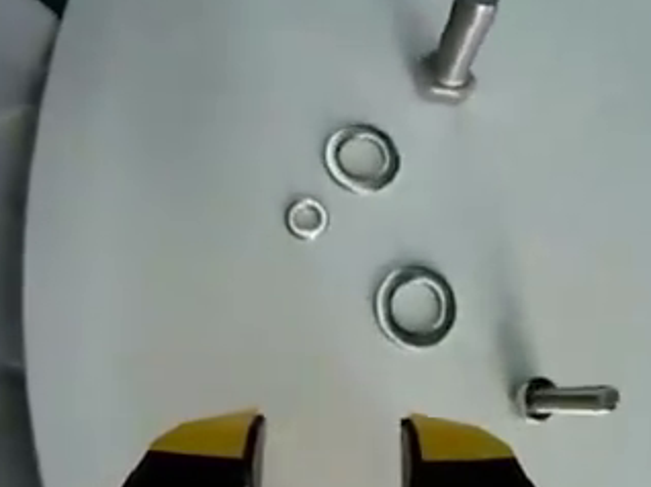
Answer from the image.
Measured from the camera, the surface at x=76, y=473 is fifteen centimetres away.
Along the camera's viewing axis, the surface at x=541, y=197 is twenty centimetres out.
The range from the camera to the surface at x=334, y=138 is twenty centimetres.
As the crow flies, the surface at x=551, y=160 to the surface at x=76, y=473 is twenty-eight centimetres.
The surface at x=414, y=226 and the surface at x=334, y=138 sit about six centimetres from each other.
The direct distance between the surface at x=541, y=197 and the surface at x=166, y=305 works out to eighteen centimetres.
